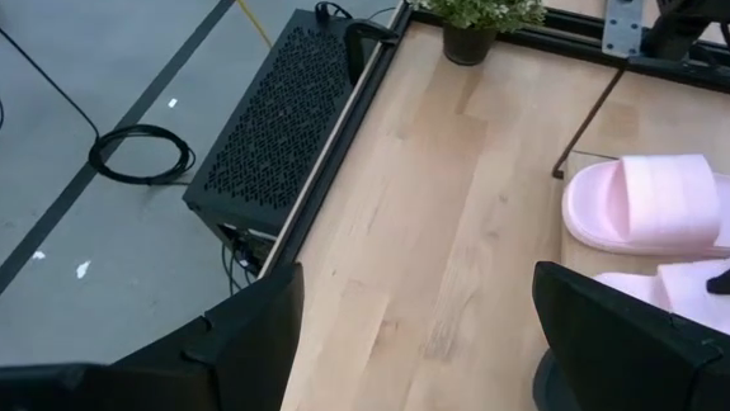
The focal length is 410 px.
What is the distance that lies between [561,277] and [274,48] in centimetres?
102.7

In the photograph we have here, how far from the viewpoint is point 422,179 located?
495 mm

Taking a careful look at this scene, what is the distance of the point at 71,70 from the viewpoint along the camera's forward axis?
175.5cm

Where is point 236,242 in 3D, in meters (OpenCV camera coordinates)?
(-0.297, 0.087, 0.968)

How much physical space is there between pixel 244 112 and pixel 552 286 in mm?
898

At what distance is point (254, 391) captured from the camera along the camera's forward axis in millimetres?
76

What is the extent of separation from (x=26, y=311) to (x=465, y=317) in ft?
4.828

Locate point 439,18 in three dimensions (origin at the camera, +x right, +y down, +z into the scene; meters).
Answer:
(0.111, -0.276, 0.598)

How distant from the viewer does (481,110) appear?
21.21 inches

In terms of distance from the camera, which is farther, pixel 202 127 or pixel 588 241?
pixel 202 127

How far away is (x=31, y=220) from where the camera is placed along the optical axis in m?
1.449

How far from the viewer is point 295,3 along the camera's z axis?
1868 mm

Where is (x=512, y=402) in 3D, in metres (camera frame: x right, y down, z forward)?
(0.139, 0.187, 0.381)

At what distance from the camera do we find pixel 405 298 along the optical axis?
43.1 cm

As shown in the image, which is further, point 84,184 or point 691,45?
point 84,184

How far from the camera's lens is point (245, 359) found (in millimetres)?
72

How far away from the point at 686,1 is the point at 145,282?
1.464 meters

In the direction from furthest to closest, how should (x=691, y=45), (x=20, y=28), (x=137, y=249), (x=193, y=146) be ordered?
(x=20, y=28) > (x=193, y=146) > (x=137, y=249) > (x=691, y=45)

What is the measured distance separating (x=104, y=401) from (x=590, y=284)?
8.8 cm

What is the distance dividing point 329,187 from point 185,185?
1.154 meters

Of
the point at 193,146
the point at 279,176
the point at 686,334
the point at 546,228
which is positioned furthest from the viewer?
the point at 193,146

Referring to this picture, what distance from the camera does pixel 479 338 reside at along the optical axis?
1.346 feet
